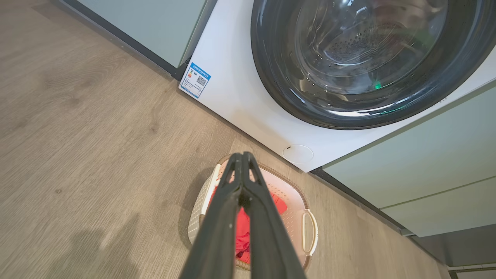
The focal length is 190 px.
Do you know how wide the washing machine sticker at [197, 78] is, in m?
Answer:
~0.067 m
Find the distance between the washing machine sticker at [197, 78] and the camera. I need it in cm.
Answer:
~59.8 cm
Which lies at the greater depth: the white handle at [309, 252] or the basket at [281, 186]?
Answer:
the basket
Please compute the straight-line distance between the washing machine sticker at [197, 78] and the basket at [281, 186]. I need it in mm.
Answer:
~416 mm
